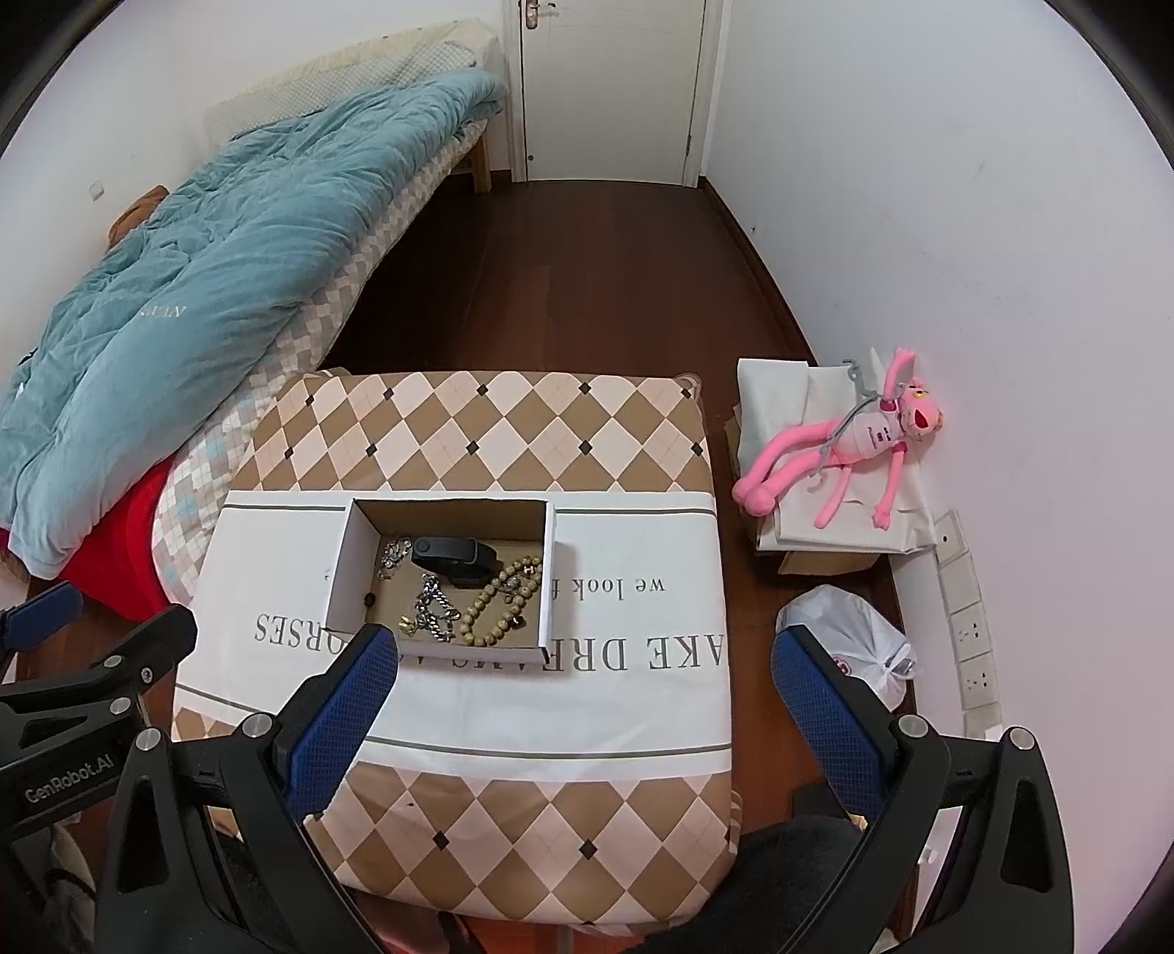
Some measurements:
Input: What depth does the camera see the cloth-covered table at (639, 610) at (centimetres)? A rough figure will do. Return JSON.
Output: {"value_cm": 39}
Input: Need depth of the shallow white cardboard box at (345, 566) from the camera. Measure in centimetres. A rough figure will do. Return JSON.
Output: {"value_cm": 34}
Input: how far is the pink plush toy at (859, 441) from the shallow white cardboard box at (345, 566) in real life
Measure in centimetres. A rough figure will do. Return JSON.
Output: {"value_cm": 82}
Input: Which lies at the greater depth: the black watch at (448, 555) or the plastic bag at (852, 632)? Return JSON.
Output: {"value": "plastic bag"}
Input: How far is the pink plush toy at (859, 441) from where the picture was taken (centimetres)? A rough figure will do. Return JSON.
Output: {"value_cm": 72}
